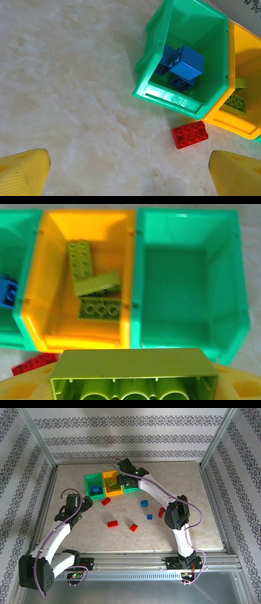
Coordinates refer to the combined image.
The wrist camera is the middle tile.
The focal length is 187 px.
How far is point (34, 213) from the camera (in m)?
0.238
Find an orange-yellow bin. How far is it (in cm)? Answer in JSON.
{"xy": [54, 281], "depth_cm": 25.3}
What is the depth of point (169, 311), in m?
0.270
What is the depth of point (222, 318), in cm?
23.0
